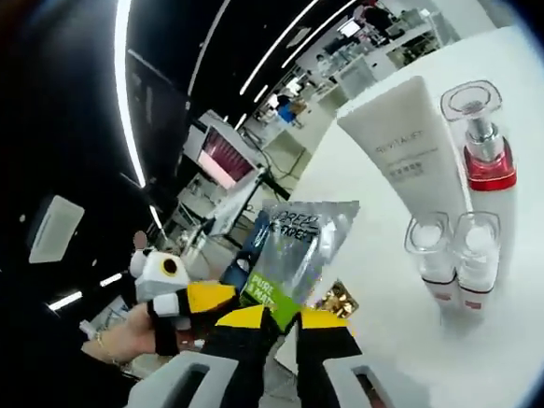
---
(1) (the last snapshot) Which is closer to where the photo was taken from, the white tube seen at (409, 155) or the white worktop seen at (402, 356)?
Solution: the white tube
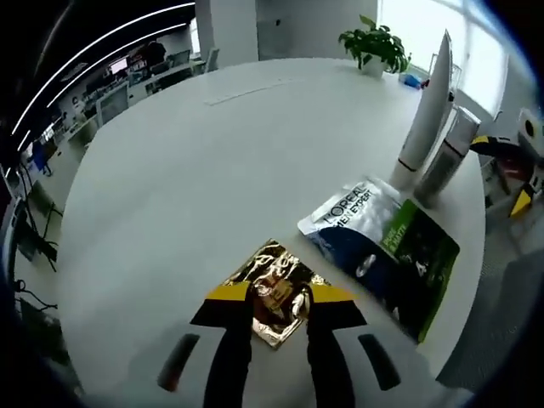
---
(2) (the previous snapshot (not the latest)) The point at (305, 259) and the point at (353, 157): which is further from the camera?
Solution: the point at (353, 157)
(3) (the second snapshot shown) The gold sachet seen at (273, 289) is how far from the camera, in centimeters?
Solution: 11.3 centimeters
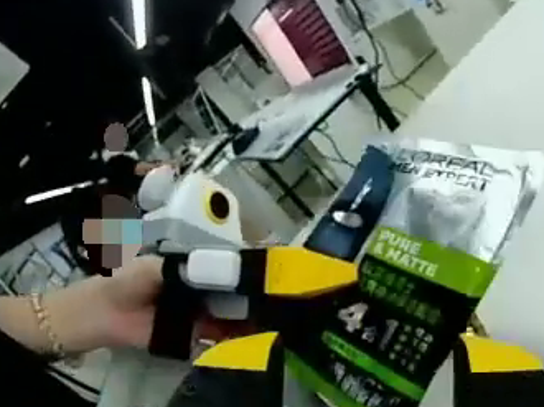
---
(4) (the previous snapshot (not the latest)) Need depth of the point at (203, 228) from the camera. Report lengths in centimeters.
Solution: 16.1 centimeters
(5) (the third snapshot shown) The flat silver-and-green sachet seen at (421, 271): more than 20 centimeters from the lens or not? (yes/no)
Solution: no
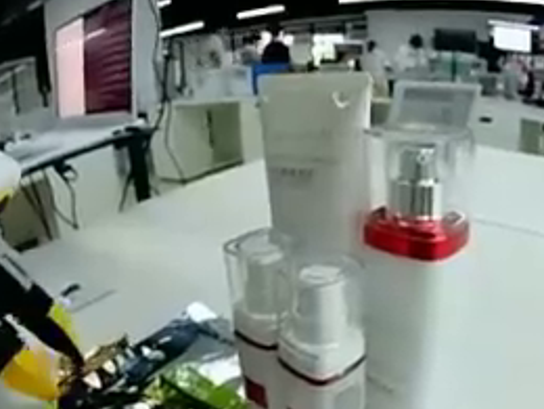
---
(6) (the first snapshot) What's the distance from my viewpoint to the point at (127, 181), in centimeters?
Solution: 127.0 centimeters
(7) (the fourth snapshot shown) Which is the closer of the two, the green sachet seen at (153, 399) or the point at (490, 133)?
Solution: the green sachet seen at (153, 399)
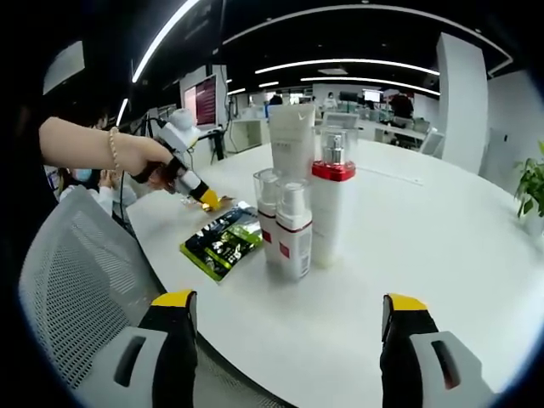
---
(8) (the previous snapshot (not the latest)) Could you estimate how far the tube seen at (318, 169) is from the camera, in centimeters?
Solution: 18.9 centimeters
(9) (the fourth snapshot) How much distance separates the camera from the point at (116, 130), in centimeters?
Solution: 72.0 centimeters
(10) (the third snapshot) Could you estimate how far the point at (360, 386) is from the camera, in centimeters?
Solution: 15.4 centimeters
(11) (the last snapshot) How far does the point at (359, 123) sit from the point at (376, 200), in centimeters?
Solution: 219.3 centimeters
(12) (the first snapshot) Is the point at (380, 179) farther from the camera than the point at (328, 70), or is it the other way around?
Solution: the point at (328, 70)
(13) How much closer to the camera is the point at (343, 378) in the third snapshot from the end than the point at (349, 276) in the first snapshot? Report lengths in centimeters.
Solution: 9.7 centimeters
